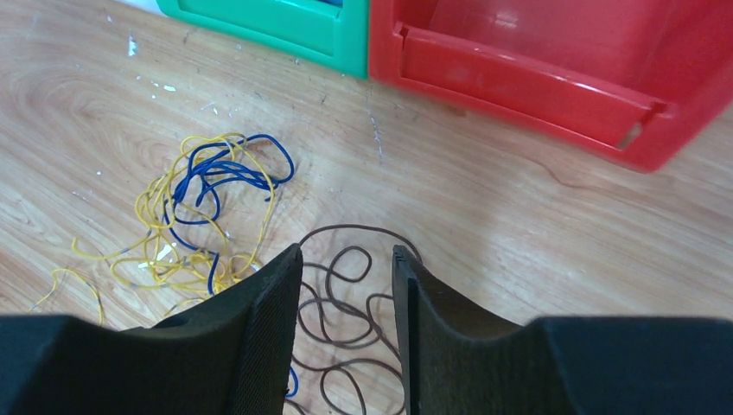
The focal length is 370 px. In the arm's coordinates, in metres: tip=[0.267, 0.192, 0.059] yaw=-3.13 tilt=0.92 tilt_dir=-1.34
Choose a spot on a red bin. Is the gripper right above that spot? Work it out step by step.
Red bin: pixel (543, 43)
Spot straight below the gripper: (377, 244)
Error right in the image: about 0.080 m
Error up in the image: about 0.096 m
Image right, in the arm's axes = (cos(yaw), sin(yaw)) = (cos(-3.13), sin(-3.13)) = (-1.000, -0.012)
Image up, in the arm's axes = (-sin(yaw), cos(yaw)) = (0.012, -1.000)
Move = error right * image right + error up * image up = 0.080 * (-1.000, -0.012) + 0.096 * (0.012, -1.000) = (-0.079, -0.097) m
Goal = tip + move = (0.267, 0.192) + (-0.079, -0.097) = (0.188, 0.095) m
Distance to move = sqrt((-0.079)^2 + (-0.097)^2) = 0.125 m
Lined up (within 0.02 m)? 0.125 >= 0.02, so no
